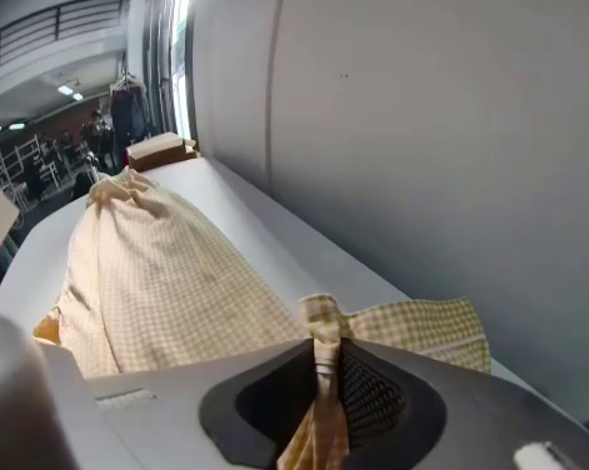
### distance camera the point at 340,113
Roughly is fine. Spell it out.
twenty-four centimetres

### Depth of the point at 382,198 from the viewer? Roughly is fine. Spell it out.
twenty-five centimetres

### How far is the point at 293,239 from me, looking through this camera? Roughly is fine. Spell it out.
twenty-five centimetres

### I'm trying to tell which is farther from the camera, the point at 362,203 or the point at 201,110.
the point at 201,110

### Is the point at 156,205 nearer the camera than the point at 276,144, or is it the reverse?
the point at 156,205

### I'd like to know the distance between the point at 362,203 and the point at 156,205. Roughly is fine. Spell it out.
thirty-three centimetres

